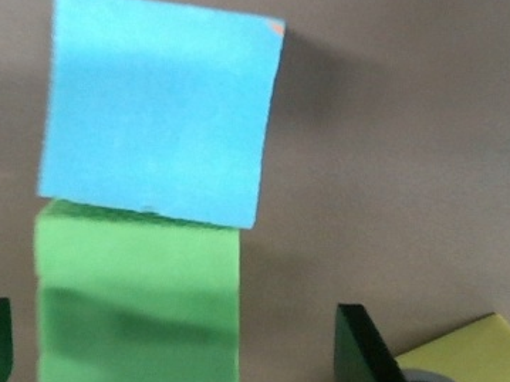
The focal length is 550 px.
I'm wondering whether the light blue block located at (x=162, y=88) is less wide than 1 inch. no
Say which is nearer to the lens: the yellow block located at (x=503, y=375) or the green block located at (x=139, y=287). the green block
